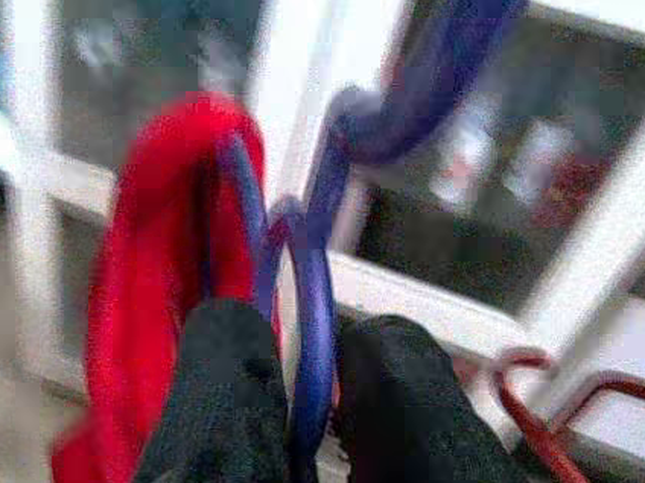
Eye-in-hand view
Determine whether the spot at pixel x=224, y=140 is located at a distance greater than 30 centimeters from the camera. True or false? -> False.
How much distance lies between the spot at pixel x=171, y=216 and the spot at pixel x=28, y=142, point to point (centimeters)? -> 70.1 centimeters.
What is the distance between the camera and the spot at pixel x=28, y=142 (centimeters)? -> 77.1 centimeters.
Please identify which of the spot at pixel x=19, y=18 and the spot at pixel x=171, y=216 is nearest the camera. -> The spot at pixel x=171, y=216.
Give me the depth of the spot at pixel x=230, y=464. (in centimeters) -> 5.9 centimeters.
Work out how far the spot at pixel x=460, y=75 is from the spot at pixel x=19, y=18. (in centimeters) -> 75.5 centimeters.
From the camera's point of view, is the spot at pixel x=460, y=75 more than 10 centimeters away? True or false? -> False.
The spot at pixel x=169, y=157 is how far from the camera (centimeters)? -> 15.9 centimeters.
